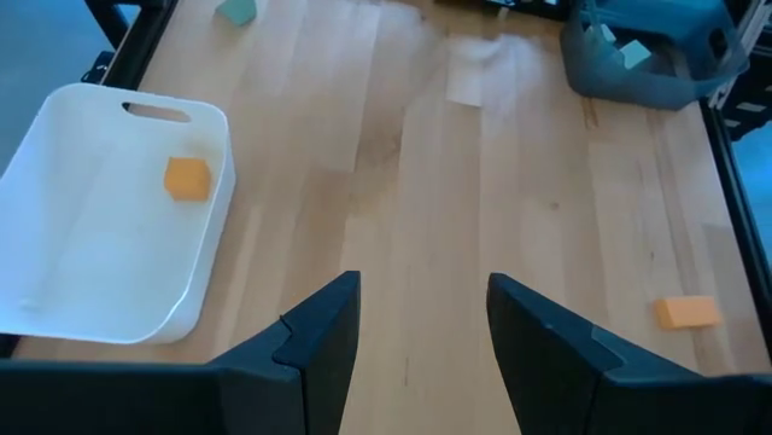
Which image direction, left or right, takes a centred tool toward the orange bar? right
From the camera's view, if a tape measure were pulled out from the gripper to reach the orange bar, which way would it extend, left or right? right
